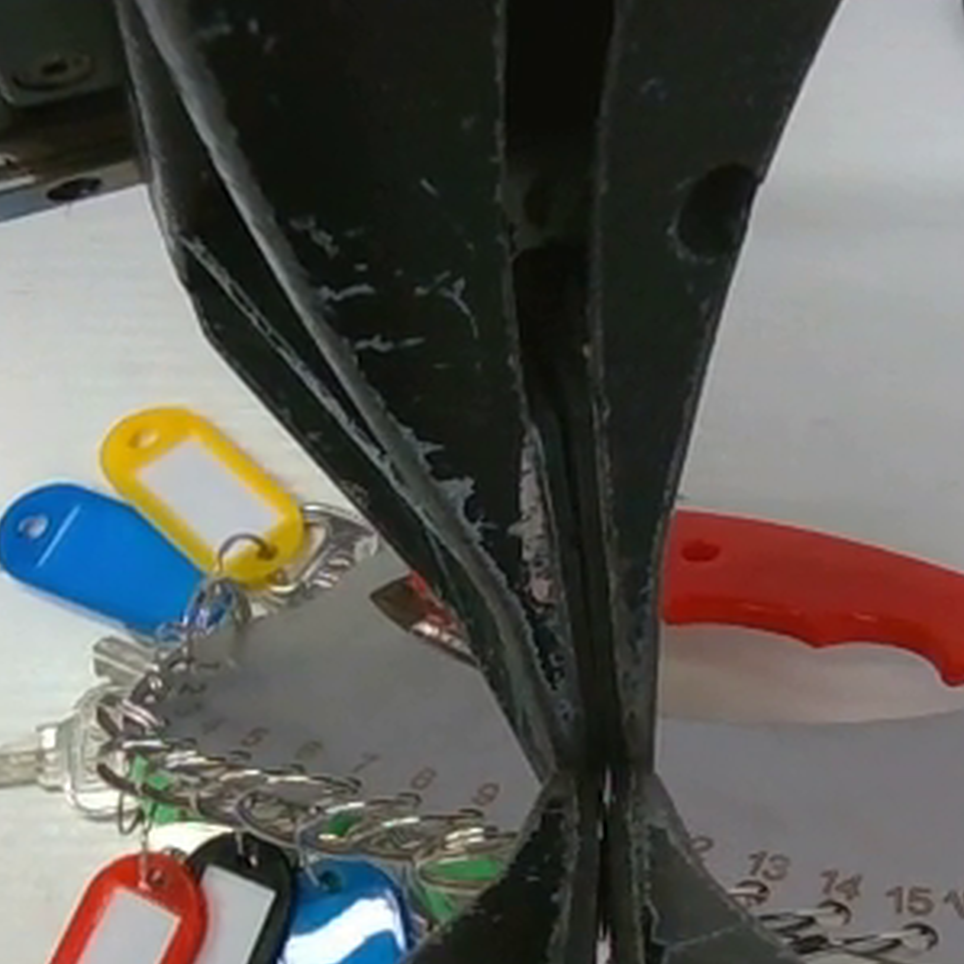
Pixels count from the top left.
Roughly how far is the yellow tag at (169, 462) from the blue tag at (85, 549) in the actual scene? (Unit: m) 0.024
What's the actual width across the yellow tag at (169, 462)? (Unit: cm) 2.1
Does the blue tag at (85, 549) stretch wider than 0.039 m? No
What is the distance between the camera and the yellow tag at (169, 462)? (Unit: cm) 24.5
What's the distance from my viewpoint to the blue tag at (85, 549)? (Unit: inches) 9.3
